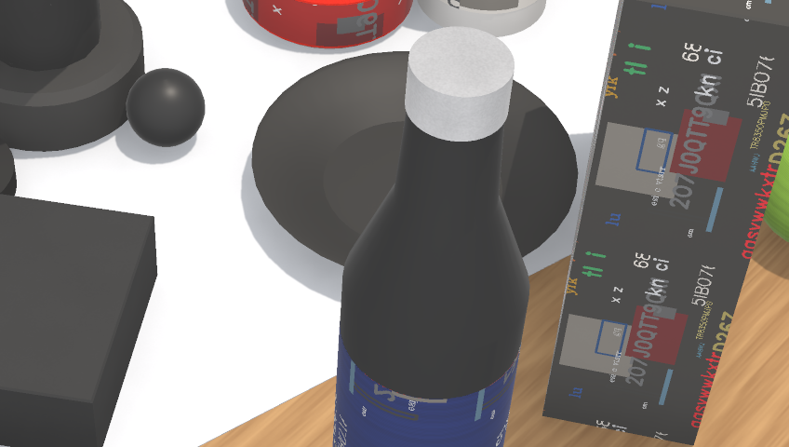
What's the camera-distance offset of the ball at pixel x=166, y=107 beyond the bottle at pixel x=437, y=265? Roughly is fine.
roughly 239 millimeters

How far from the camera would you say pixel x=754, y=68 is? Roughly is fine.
roughly 558 millimeters

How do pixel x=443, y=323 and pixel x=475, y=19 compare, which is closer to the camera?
pixel x=443, y=323

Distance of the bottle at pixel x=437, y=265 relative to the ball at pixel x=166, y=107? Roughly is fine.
roughly 272 millimeters

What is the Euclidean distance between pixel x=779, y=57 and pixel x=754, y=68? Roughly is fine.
roughly 9 millimeters

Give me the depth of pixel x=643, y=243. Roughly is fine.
roughly 623 millimeters

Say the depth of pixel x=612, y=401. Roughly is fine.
roughly 688 millimeters

